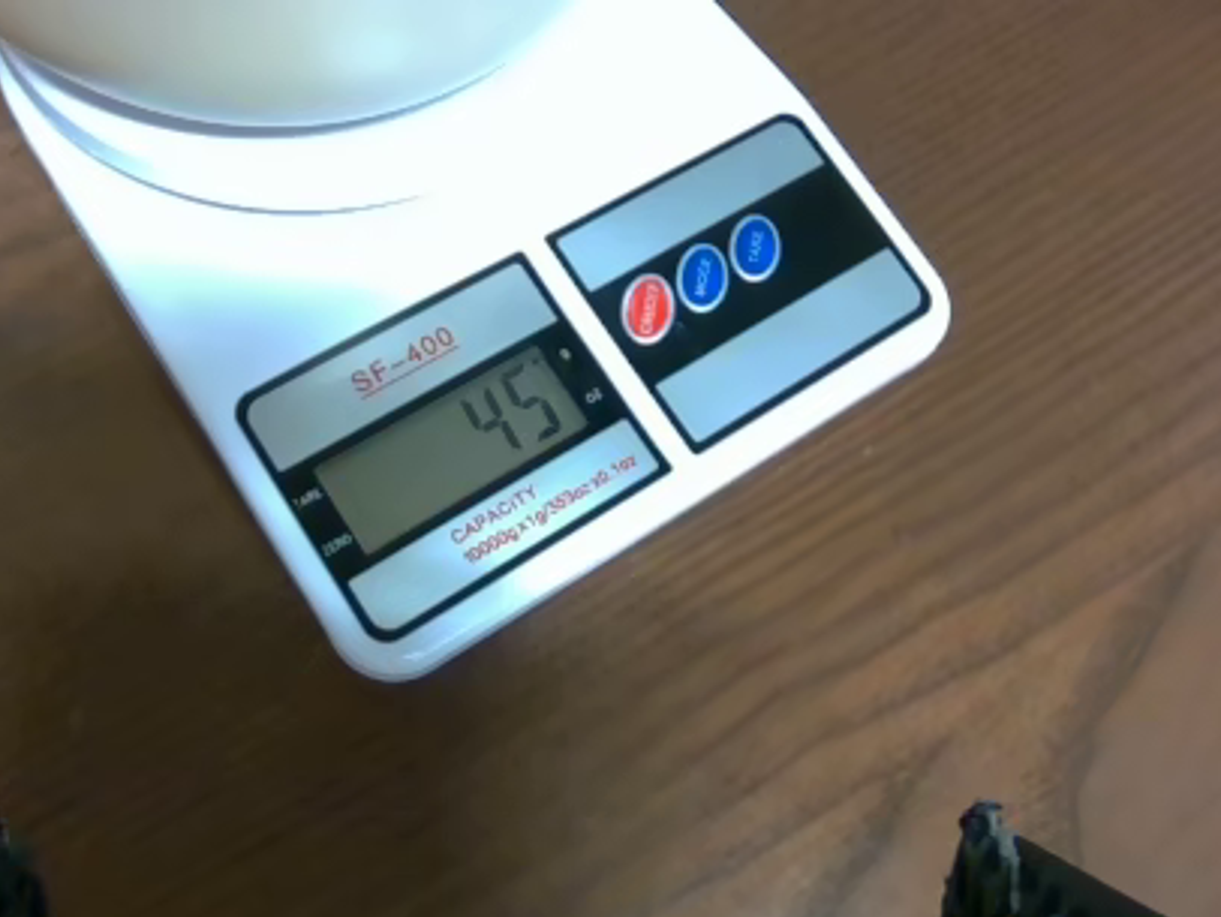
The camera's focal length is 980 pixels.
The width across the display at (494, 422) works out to 19 millimeters.
